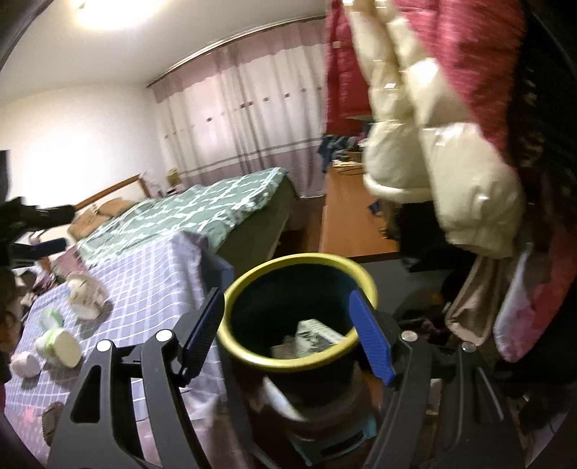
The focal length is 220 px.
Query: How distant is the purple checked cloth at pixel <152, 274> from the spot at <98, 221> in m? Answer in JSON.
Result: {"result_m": 2.24}
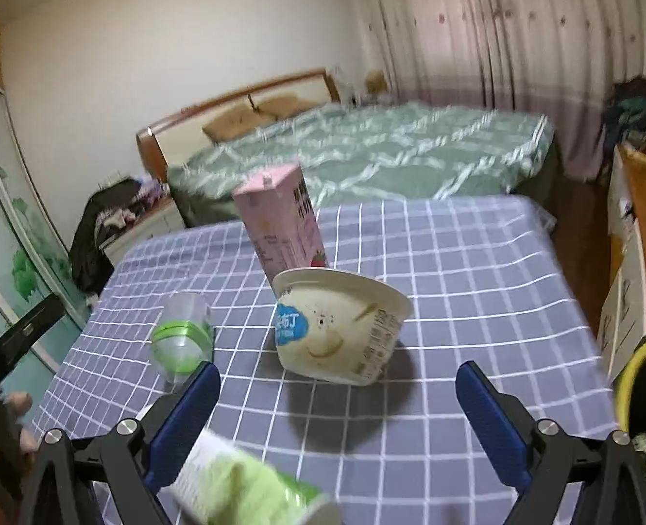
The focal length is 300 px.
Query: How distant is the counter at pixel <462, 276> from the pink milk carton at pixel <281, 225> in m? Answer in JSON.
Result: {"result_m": 0.16}
